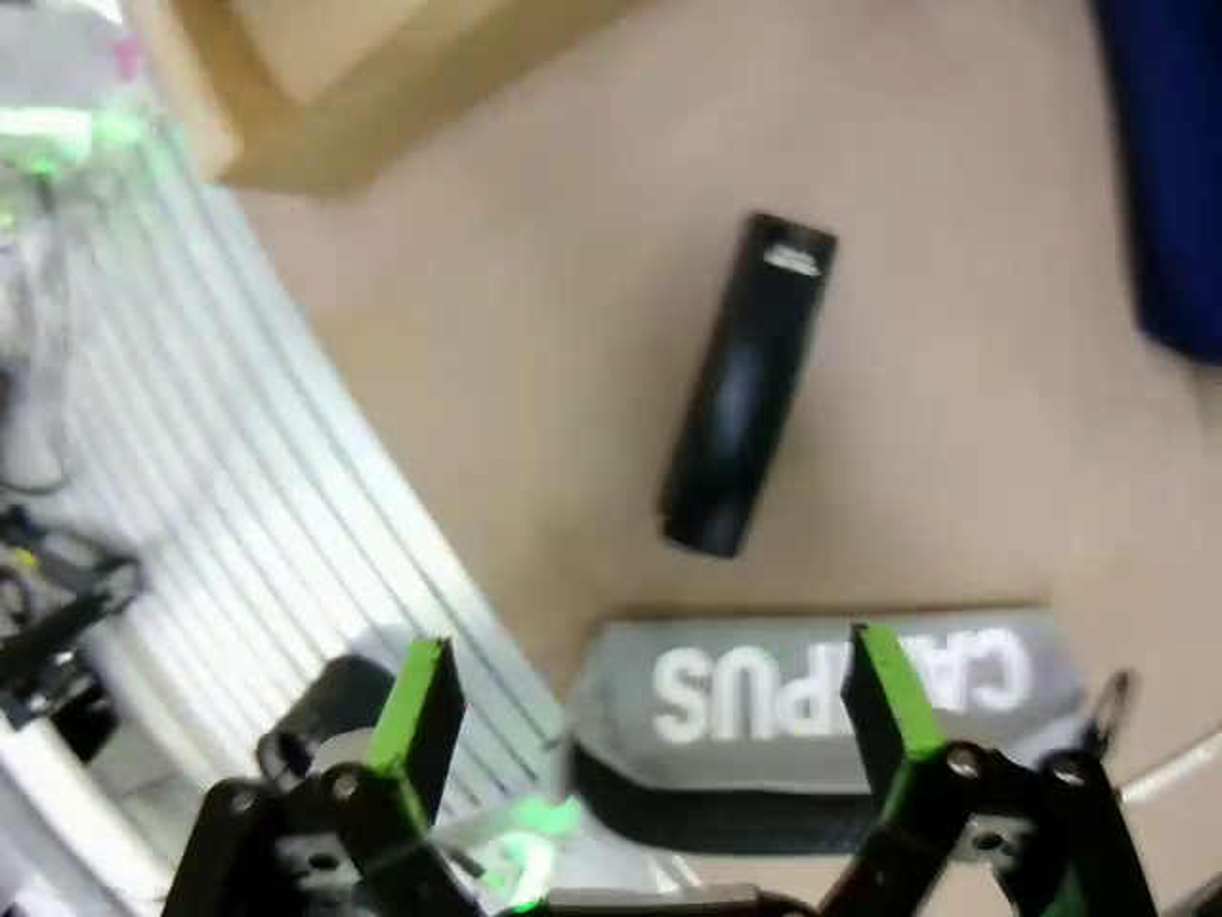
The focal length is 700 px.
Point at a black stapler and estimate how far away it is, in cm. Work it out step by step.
Location: (749, 383)
Edges: (693, 550), (796, 225)
Span in the image = sqrt((796 - 693)^2 + (550 - 225)^2) = 341 px
True span: about 11.0 cm
Distance from the camera = focal length * true span / span in the image = 700 * 11.0 / 341 = 22.6 cm
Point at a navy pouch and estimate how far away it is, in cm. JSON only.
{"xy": [1169, 172], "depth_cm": 18.2}
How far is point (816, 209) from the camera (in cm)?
23.4
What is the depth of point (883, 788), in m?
0.108
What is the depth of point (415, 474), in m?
0.280
